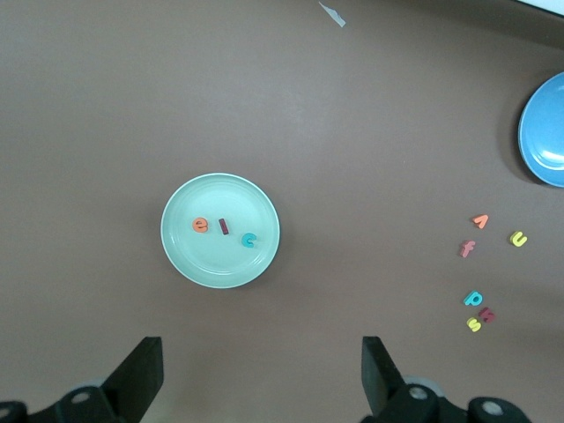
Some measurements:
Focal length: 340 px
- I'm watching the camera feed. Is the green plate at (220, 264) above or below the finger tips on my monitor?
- In the camera image, the green plate at (220, 264) is above the finger tips.
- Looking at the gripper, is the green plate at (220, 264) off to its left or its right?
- Pretty sure it's left.
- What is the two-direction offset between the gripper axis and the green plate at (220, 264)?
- You'd move 10.3 cm left and 6.3 cm down.
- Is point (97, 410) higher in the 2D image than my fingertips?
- No.
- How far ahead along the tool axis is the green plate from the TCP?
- About 43.2 cm, forward only.
